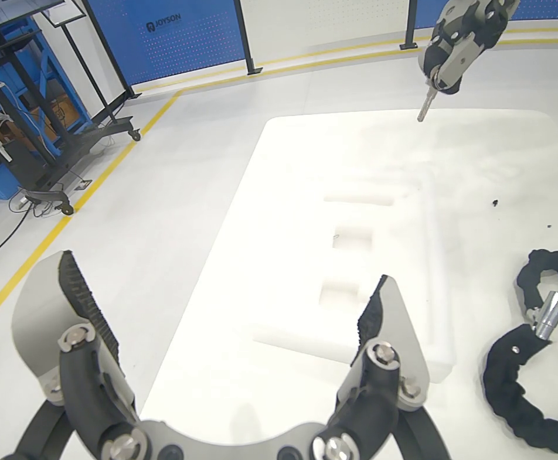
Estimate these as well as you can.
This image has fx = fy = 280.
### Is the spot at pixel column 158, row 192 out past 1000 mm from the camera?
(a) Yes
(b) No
(a) Yes

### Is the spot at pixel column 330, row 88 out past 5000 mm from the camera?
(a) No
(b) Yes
(a) No

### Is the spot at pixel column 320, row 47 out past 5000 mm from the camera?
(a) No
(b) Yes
(a) No

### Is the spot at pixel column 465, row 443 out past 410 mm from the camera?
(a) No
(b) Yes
(a) No

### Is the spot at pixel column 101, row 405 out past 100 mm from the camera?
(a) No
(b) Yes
(a) No

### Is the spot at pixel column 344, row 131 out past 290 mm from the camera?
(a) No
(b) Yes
(b) Yes

